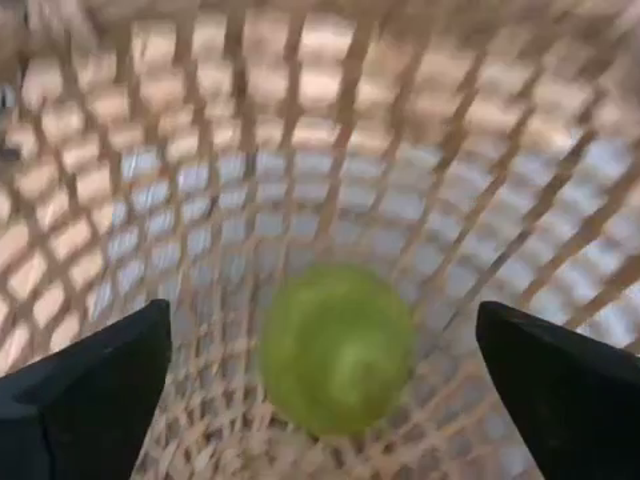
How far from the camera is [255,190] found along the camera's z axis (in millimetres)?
255

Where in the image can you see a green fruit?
(336, 350)

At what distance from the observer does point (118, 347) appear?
75 millimetres

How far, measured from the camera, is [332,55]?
0.581 ft

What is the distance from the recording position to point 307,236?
0.277 meters

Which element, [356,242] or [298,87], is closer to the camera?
[298,87]

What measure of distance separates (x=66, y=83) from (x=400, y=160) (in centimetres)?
16.3

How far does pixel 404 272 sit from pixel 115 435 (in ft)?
0.722

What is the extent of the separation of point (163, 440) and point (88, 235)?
0.134 meters

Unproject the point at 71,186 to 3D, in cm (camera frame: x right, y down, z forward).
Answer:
(-12.2, -2.6, 20.3)

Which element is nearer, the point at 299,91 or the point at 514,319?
the point at 514,319

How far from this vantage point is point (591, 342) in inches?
3.28

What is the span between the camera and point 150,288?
10.32 inches

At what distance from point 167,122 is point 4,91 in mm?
68

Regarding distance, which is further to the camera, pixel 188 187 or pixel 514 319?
pixel 188 187

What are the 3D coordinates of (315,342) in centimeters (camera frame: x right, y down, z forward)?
(-0.3, 4.8, 20.3)

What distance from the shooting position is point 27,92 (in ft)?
0.496

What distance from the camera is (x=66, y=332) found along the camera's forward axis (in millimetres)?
238
